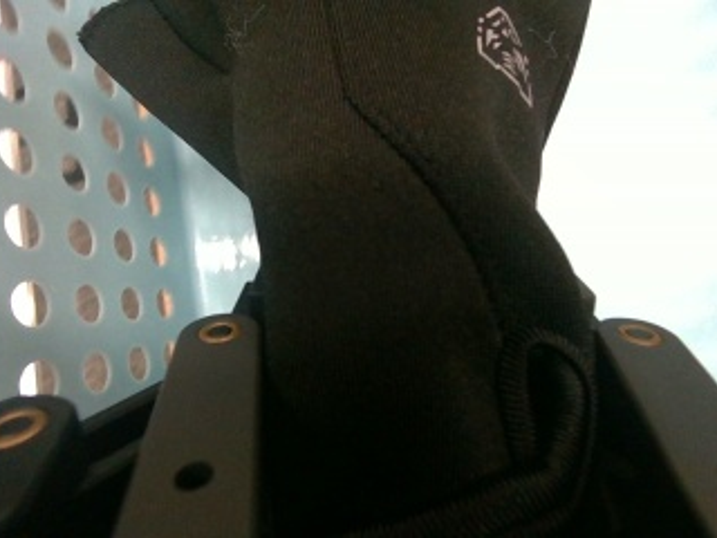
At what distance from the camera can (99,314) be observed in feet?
0.38

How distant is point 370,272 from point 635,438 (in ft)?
0.13

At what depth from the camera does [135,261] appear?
0.13 m

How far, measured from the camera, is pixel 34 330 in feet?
0.32

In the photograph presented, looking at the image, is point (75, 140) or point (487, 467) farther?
point (75, 140)

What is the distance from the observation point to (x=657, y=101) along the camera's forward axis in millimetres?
147

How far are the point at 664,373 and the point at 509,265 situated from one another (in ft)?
0.09

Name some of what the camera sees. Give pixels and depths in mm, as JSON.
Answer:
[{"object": "black glove", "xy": [388, 225], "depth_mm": 68}]

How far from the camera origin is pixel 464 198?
0.07m

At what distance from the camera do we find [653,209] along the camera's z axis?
0.14 meters

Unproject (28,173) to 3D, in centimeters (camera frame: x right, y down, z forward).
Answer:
(-6.9, -2.0, 10.2)

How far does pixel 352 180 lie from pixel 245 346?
3.1cm

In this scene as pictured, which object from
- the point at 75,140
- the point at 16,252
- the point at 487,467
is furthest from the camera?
the point at 75,140

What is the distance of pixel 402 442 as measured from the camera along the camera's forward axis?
6.6 centimetres

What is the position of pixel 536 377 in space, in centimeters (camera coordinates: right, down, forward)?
(2.5, 1.5, 6.9)

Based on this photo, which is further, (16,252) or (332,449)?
(16,252)

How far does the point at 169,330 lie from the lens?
13.6cm

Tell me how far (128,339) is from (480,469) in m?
0.09
